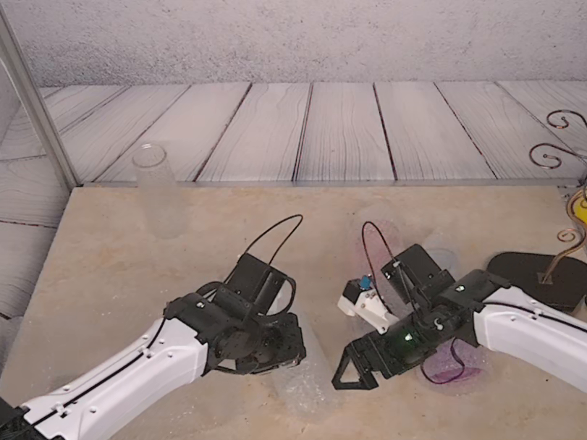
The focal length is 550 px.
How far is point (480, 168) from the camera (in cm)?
124.8
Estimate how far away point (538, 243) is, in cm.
113.0
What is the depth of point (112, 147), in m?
1.20
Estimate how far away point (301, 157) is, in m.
1.22
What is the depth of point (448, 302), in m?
0.63
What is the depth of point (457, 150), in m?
1.21
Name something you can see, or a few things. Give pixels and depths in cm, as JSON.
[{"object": "clear glass vase", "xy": [162, 198], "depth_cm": 118.8}]
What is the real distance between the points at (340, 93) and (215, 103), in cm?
25.5
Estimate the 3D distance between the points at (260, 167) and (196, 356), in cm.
73.3
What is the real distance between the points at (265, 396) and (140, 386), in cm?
44.4
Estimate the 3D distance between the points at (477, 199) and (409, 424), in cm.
54.4
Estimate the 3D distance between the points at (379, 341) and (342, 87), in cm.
55.6
